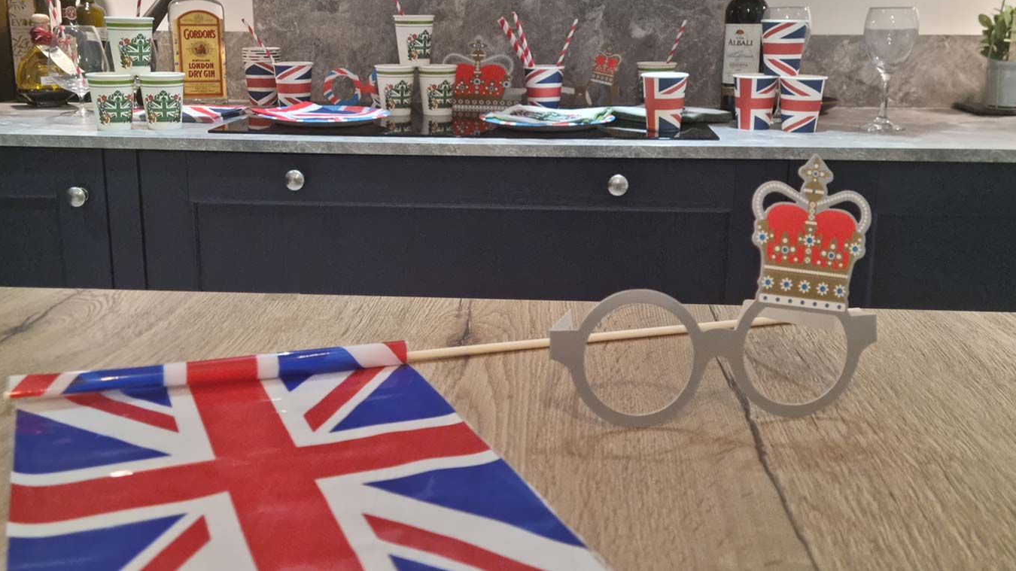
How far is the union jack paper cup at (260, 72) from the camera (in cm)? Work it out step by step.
Endpoints: (260, 46), (260, 107)
Physical size ≈ 14.3 cm
Apparent size = 107 - 46 = 61 px
Focal length ≈ 960 px
Distance from the camera = focal length * physical size / apparent size = 960 * 14.3 / 61 = 225.0 cm
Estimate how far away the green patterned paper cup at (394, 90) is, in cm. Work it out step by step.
Endpoints: (394, 64), (394, 123)
Physical size ≈ 13.0 cm
Apparent size = 123 - 64 = 59 px
Distance from the camera = focal length * physical size / apparent size = 960 * 13.0 / 59 = 211.5 cm
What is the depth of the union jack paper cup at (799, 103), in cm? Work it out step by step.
Endpoints: (802, 75), (802, 133)
Physical size ≈ 11.4 cm
Apparent size = 133 - 75 = 58 px
Distance from the camera = focal length * physical size / apparent size = 960 * 11.4 / 58 = 188.7 cm
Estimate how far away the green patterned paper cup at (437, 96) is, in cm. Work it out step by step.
Endpoints: (437, 64), (437, 121)
Physical size ≈ 12.4 cm
Apparent size = 121 - 64 = 57 px
Distance from the camera = focal length * physical size / apparent size = 960 * 12.4 / 57 = 208.8 cm
